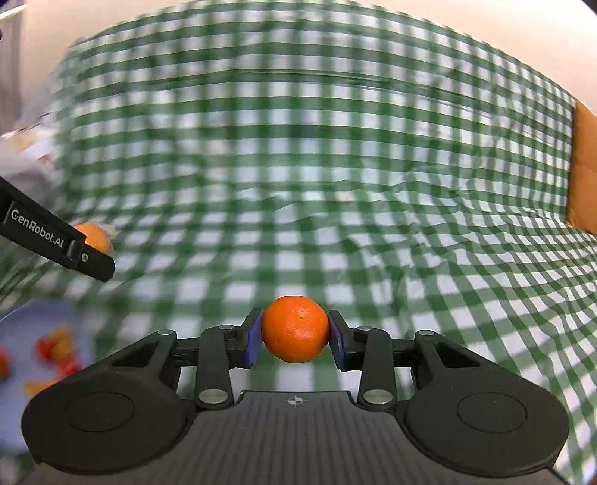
- distance camera to the bare orange @ (296, 328): 119 mm
- distance camera to the surface at (397, 31): 424 mm
- distance camera to the surface at (252, 252): 387 mm
- distance camera to the surface at (290, 305): 127 mm
- distance camera to the surface at (137, 186): 481 mm
- distance camera to the surface at (520, 261): 406 mm
- estimated depth of the surface at (205, 112): 479 mm
